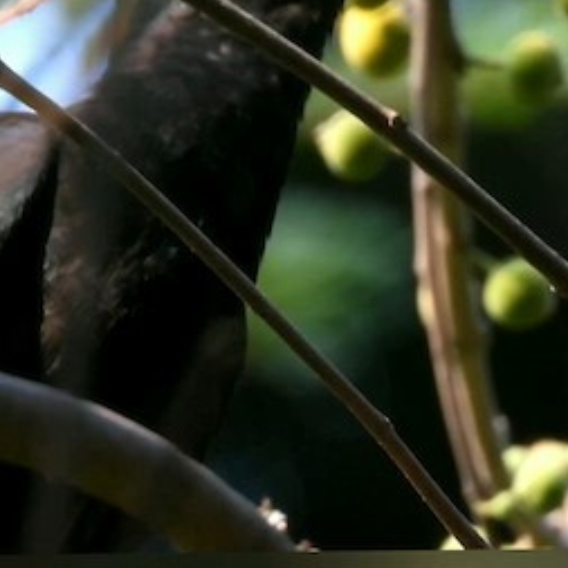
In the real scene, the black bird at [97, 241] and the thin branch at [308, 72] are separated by 5.4 cm, point to point.
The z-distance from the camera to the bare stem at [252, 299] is 48.5 cm.
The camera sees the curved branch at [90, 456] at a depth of 48.0 cm.
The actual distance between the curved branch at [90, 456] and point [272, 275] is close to 4.5 cm.
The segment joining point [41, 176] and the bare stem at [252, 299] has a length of 4.0 cm.
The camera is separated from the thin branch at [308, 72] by 46.8 cm.
